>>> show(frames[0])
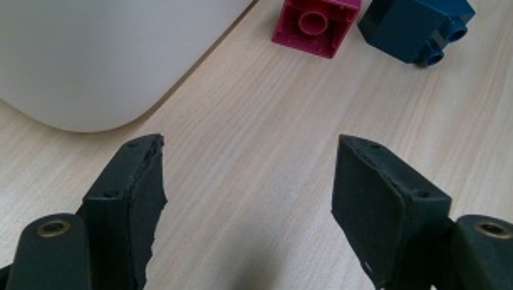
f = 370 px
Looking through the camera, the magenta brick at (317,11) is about sixteen centimetres away.
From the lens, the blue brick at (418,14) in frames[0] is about eighteen centimetres away.
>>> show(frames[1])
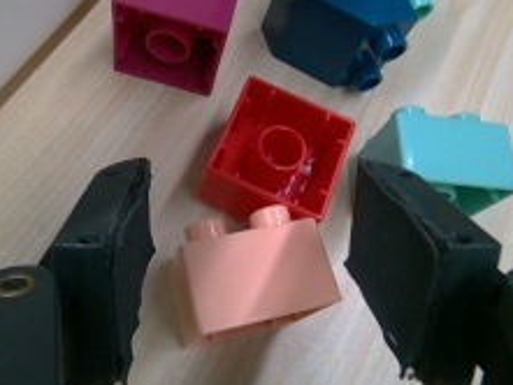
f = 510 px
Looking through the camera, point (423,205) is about nine centimetres away.
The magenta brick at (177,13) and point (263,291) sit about seven centimetres from each other.
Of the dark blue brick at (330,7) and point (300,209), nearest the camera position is point (300,209).
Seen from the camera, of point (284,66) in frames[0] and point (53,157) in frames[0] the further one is point (284,66) in frames[0].
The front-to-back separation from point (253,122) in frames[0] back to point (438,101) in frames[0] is three centimetres.
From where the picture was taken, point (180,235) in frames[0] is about thirteen centimetres away.
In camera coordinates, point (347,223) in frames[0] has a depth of eight centimetres.
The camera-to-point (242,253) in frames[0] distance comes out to thirteen centimetres.
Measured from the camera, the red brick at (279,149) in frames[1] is fourteen centimetres away.
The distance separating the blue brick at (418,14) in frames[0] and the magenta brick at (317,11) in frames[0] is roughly five centimetres.
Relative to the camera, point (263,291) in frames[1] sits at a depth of eleven centimetres.
